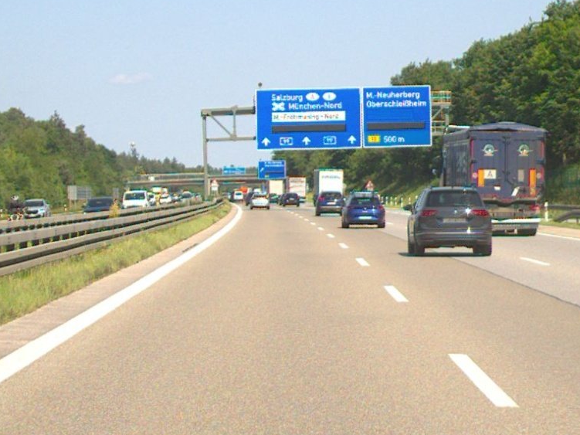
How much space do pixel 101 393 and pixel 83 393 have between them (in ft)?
0.45

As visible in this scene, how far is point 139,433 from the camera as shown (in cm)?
1611

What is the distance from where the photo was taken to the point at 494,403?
18.4m

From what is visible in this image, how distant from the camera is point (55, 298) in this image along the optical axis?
109 feet

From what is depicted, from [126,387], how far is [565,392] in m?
3.25

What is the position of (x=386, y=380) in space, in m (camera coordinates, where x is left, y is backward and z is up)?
(-0.76, -20.66, -1.26)

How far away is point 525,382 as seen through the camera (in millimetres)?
20125

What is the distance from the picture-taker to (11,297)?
99.0 ft

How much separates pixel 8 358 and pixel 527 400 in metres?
5.73

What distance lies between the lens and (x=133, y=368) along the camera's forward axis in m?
21.9

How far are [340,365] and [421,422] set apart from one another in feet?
17.0

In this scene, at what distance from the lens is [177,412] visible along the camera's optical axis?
1751cm

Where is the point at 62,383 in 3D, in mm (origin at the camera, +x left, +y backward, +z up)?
(1699, -19854, -1235)

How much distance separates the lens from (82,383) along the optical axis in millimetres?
19901

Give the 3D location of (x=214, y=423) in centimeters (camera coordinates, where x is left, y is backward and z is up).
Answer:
(48, -1686, -130)

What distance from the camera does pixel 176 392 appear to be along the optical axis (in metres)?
19.0
